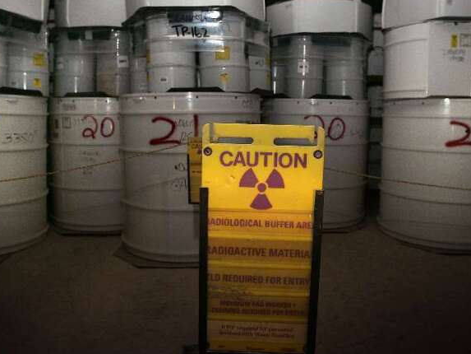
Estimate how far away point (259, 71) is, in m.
4.230
